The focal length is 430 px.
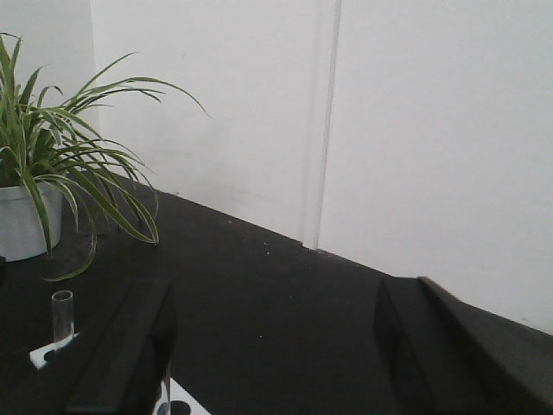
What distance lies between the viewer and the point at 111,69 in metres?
1.11

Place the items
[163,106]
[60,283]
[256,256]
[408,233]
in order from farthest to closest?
[163,106] > [256,256] > [408,233] > [60,283]

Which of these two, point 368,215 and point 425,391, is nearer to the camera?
point 425,391

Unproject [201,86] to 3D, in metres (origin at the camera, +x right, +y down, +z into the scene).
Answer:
(-0.156, -0.225, 0.910)

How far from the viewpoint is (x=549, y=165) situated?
545 mm

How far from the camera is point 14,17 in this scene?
3.197 ft

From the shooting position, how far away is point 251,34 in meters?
0.80

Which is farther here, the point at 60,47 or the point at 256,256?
the point at 60,47

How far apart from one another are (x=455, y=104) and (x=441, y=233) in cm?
19.2

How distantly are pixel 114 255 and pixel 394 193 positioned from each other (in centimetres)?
47.7

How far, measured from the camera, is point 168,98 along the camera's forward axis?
985 mm

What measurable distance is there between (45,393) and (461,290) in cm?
67.4

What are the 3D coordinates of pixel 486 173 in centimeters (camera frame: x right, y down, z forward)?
(29.2, -2.7, 59.5)

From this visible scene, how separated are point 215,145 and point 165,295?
32.66 inches

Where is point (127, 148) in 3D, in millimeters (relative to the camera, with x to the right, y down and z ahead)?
(-390, -117, 1134)

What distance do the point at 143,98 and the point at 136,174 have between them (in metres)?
0.20

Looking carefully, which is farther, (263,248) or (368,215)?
(263,248)

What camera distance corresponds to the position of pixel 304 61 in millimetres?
739

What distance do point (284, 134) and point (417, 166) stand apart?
257 millimetres

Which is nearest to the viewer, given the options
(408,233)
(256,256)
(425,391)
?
(425,391)

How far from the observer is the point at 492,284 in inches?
24.47

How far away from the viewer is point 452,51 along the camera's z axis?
1.936 feet

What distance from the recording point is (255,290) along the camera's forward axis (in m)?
0.65
